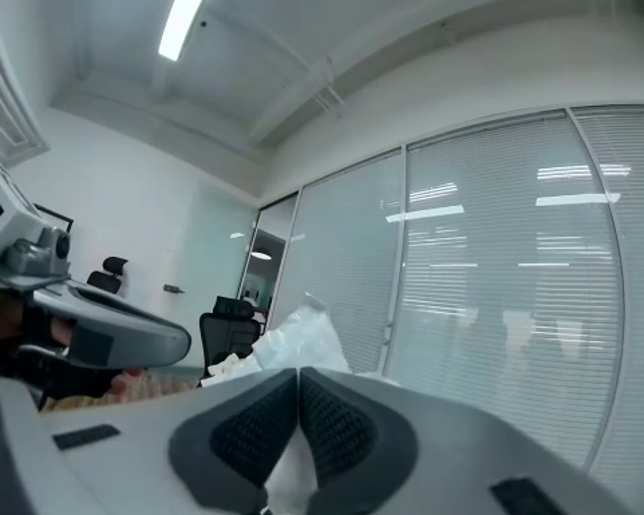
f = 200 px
Looking at pixel x=122, y=284 and pixel x=193, y=224, the camera sits closer to pixel x=122, y=284.
Relative to the camera, pixel x=340, y=119 sits at a depth of 1.94m.
The picture puts pixel x=304, y=107 at a depth of 2.24m.
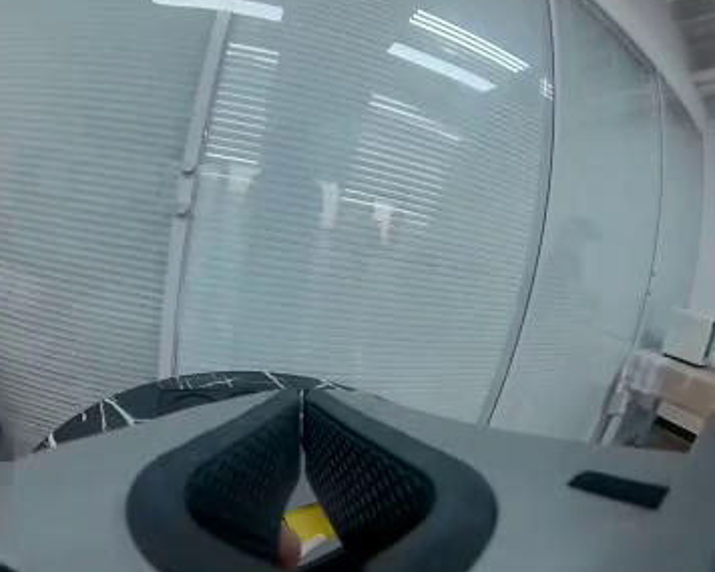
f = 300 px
Looking at pixel x=215, y=181 and pixel x=491, y=336, the camera sits closer to pixel x=215, y=181.
Relative to the camera, pixel x=529, y=320 sits at a depth of 1.04m.
The picture puts pixel x=246, y=302 at a depth of 0.69m.
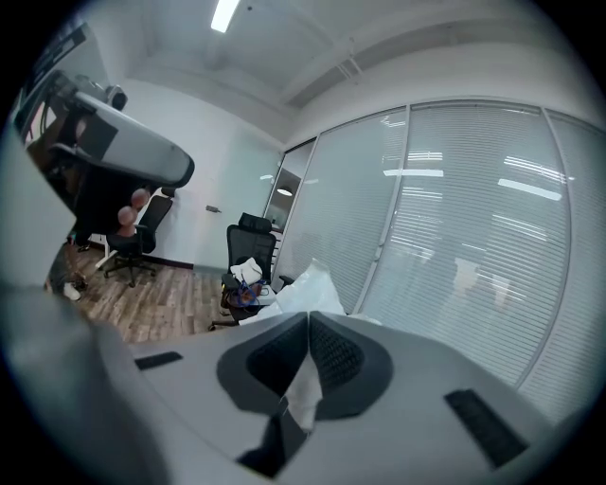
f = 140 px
Looking at pixel x=420, y=208 and pixel x=200, y=214, the camera sits closer to pixel x=420, y=208.
Relative to the camera, pixel x=302, y=128 sits at a depth of 1.91m.
The picture puts pixel x=318, y=218 at a depth of 1.29m.
